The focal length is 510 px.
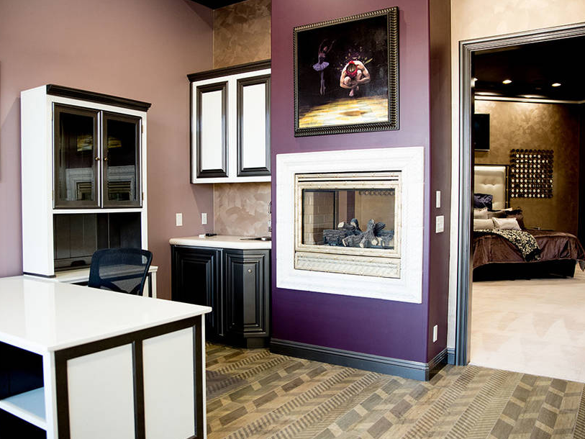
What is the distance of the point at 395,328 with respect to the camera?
3.34 metres

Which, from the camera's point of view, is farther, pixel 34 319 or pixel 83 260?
pixel 83 260

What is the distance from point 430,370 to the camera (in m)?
3.30

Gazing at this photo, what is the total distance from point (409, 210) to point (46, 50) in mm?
2708

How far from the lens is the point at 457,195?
3646mm

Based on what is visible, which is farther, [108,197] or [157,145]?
[157,145]

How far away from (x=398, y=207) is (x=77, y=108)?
7.13 ft

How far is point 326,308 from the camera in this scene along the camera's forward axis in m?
3.58

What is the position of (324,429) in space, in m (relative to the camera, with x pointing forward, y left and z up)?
(2.54, -0.16, -1.06)

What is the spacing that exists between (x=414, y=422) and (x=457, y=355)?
44.1 inches

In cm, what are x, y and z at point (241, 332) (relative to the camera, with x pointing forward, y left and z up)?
(391, 40, -88)

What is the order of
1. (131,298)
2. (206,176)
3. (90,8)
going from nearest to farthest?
(131,298)
(90,8)
(206,176)

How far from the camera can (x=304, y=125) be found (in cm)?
361

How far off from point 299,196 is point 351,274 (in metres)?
0.66

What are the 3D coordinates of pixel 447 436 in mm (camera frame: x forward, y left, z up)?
(2483, -757, -1058)

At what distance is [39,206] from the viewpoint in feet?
10.2

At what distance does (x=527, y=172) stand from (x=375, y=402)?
312 inches

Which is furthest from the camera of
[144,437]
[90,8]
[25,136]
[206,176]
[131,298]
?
[206,176]

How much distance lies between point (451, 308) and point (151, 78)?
9.98ft

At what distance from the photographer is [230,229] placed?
188 inches

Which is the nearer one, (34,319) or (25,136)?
(34,319)

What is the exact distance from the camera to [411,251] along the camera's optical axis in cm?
326

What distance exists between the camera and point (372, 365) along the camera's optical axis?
3409 millimetres
